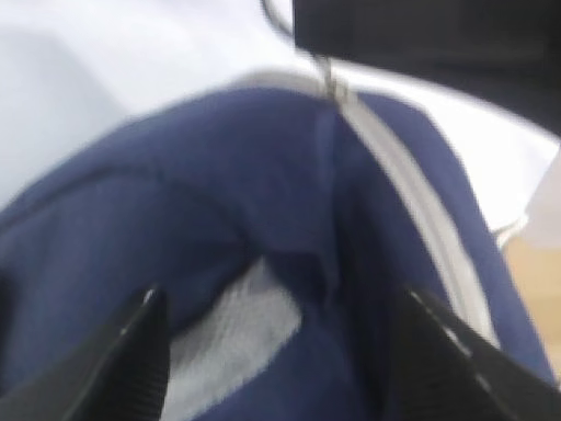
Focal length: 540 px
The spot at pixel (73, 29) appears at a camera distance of 293 millimeters.
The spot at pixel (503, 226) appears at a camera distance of 441 millimeters.
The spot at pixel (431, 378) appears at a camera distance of 107 millimeters.
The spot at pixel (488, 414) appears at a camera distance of 91 millimeters.
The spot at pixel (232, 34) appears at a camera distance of 338 millimeters.
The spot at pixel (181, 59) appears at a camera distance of 320 millimeters.
